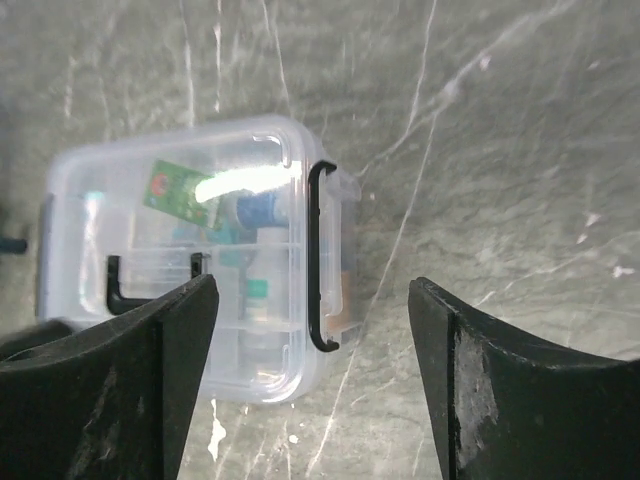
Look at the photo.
Input: quick q: the surface at (168, 75) farther from cam than the kit near (190, 250)?
a: No
b: Yes
Output: b
Input: quick q: the surface at (256, 346) farther from cam than the surface at (100, 318)?
a: Yes
b: No
Output: b
Input: quick q: the surface at (100, 305) farther from cam than the surface at (334, 240)?
a: No
b: Yes
Output: b
Input: How far off is the surface at (177, 281) from whoever took this picture?
a: 6.9 centimetres
b: 13.0 centimetres
c: 24.4 centimetres
d: 45.7 centimetres
Output: c
